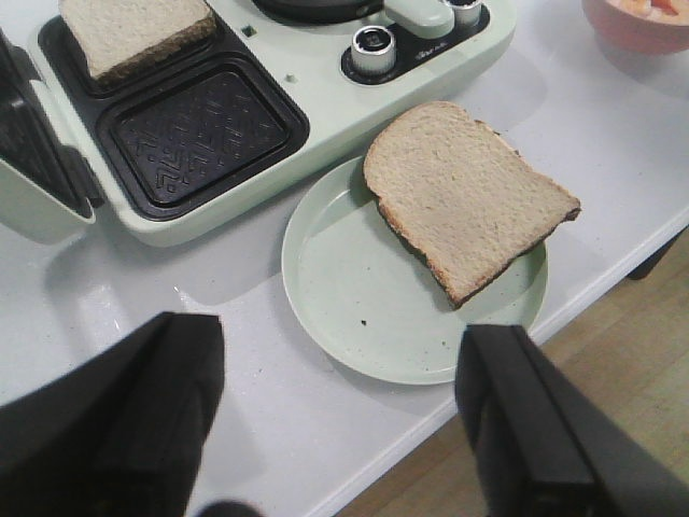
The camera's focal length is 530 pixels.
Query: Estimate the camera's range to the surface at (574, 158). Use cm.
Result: About 43.0 cm from the camera.
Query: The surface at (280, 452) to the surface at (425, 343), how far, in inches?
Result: Roughly 4.6 in in a straight line.
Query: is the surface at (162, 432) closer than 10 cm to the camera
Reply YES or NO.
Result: YES.
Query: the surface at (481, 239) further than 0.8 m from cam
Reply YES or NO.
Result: NO.
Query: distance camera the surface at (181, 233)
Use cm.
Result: About 35.9 cm from the camera.
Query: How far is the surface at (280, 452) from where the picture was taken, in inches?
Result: Depth: 13.0 in.
